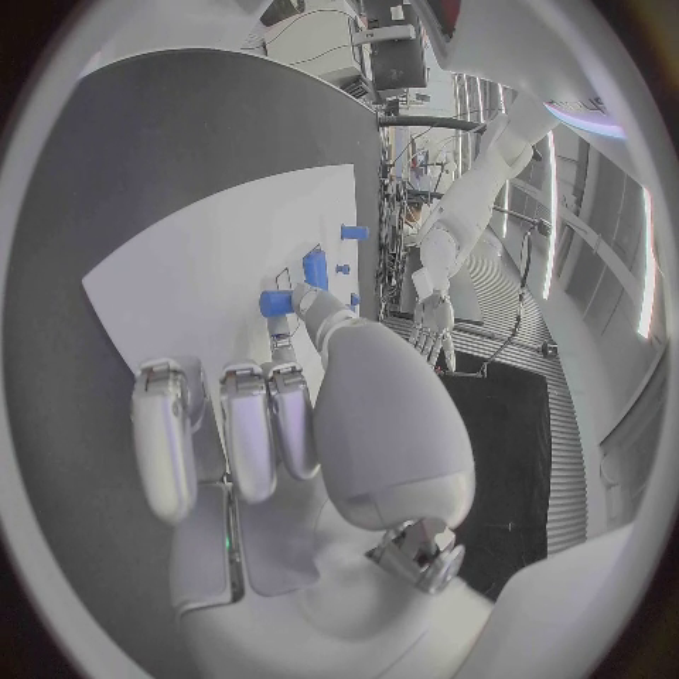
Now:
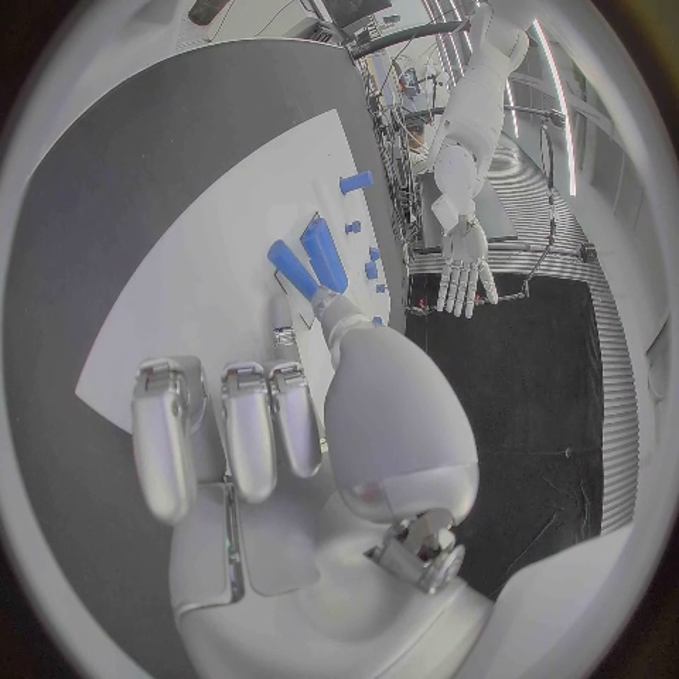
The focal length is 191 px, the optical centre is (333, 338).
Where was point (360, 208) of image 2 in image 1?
[352, 256]
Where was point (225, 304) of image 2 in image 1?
[232, 283]
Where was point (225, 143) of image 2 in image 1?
[266, 155]
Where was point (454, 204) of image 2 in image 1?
[431, 278]
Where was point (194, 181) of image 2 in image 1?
[237, 173]
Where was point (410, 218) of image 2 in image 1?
[392, 281]
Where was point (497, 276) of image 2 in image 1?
[458, 354]
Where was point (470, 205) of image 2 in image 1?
[445, 283]
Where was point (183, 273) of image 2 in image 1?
[209, 240]
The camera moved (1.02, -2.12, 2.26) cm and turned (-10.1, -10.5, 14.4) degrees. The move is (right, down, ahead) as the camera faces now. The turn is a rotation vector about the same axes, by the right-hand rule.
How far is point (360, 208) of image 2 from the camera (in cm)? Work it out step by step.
Match in image 1: (352, 256)
Lens distortion: too large to triangulate
Depth by eye ≈ 29.4 cm
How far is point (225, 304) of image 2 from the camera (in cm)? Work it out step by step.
Match in image 1: (232, 283)
Lens distortion: too large to triangulate
Depth by eye ≈ 11.0 cm
